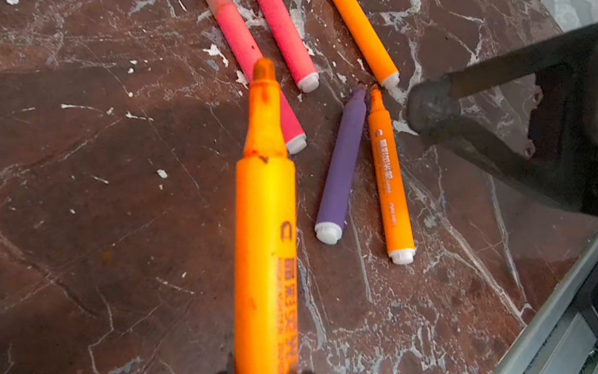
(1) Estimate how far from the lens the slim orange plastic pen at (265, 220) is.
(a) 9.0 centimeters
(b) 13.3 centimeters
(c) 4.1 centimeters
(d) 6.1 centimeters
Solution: a
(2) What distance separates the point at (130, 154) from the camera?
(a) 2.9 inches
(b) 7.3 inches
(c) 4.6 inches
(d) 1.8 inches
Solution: b
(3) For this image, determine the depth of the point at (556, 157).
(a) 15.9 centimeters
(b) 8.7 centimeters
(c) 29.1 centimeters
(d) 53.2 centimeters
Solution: a
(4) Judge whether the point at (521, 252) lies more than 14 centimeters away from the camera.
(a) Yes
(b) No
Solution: a
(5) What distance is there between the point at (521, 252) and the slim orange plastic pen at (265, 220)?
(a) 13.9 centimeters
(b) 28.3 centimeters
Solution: b
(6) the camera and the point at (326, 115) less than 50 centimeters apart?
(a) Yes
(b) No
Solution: a
